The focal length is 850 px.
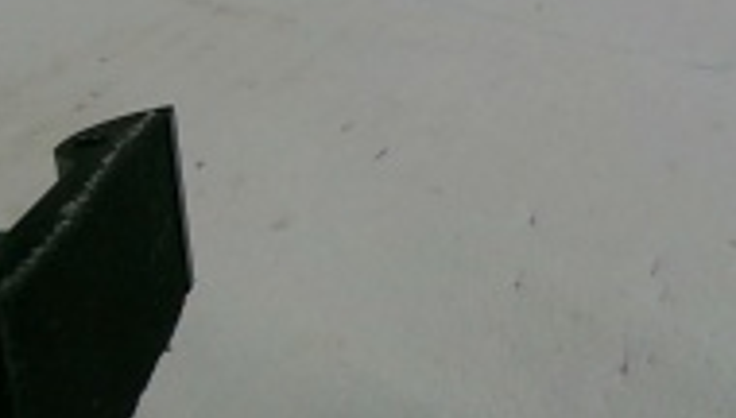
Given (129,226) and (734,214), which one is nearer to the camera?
(129,226)

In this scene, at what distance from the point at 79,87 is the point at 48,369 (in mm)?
180

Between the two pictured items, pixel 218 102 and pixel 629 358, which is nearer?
pixel 629 358

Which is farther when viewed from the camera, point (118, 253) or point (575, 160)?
point (575, 160)

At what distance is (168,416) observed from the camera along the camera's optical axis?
6.17 inches

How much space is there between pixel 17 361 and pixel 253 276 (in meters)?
0.11

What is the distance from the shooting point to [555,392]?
154 mm

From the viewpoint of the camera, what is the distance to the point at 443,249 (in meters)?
0.18

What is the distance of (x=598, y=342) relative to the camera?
16.1cm

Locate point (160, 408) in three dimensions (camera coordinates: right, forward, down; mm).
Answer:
(-37, 158, 35)

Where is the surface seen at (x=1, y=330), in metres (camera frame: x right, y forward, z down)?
(-0.029, 0.070, 0.009)

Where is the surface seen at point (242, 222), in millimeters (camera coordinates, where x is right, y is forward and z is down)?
(-28, 194, 3)

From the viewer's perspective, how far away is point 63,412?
7.9 cm

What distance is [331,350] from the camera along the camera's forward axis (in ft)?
0.54

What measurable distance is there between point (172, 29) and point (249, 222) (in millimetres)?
99

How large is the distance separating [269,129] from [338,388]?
3.29 inches

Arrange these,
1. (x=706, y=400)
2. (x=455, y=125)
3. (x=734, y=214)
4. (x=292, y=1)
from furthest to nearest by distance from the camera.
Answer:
(x=292, y=1) > (x=455, y=125) > (x=734, y=214) > (x=706, y=400)

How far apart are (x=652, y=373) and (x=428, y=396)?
0.04 m

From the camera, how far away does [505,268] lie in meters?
0.18

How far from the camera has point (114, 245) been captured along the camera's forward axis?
90 mm

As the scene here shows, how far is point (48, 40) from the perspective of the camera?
263 mm

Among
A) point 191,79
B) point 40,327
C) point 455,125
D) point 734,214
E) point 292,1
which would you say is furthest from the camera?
point 292,1

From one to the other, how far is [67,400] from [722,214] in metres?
0.15
